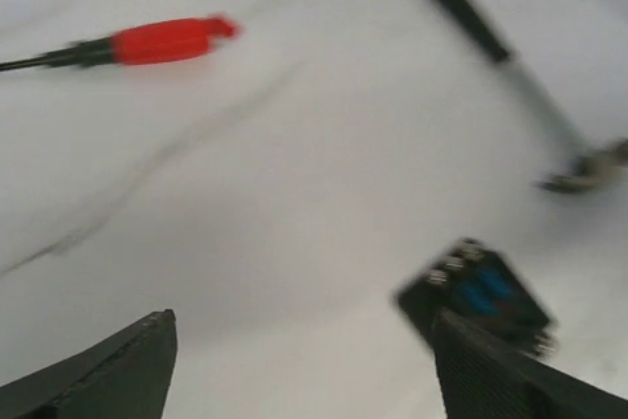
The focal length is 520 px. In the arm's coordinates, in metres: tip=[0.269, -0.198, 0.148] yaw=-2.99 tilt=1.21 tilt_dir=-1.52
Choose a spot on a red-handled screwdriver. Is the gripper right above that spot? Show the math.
Red-handled screwdriver: at (178, 40)
Where the gripper would land: (226, 368)
Gap right in the image ≈ -0.039 m
Gap up in the image ≈ 0.185 m
Image right, in the arm's axes = (cos(yaw), sin(yaw)) = (cos(-2.99), sin(-2.99)) = (-0.989, -0.151)
Image up, in the arm's axes = (-sin(yaw), cos(yaw)) = (0.151, -0.989)
Move = gap right × image right + gap up × image up = -0.039 × (-0.989, -0.151) + 0.185 × (0.151, -0.989) = (0.067, -0.177) m
New position = tip + move = (0.269, -0.198) + (0.067, -0.177) = (0.336, -0.375) m
Distance to move = √(0.067² + (-0.177)²) = 0.189 m
Lined up (within 0.02 m)? 0.189 ≥ 0.02, so no
